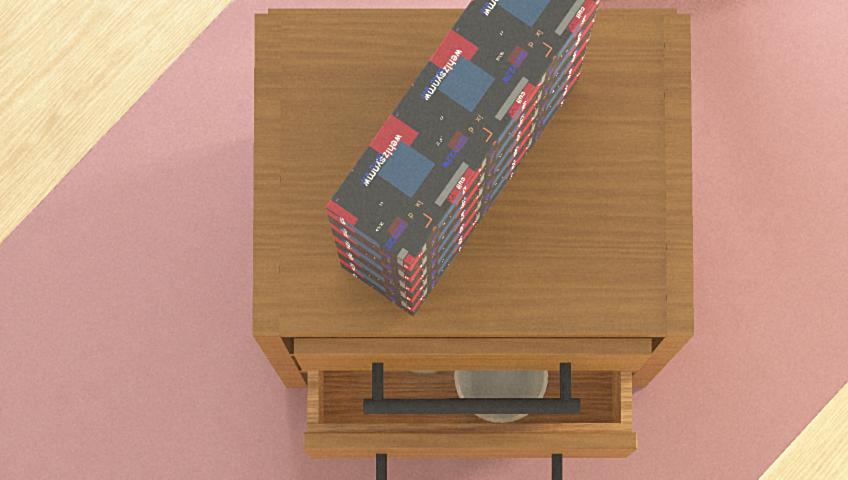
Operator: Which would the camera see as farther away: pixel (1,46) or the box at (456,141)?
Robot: Pixel (1,46) lies farther out.
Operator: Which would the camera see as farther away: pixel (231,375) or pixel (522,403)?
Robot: Pixel (231,375) lies farther out.
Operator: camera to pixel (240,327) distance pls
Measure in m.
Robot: Its depth is about 2.52 m.
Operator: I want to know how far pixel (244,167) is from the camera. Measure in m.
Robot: Around 2.53 m.
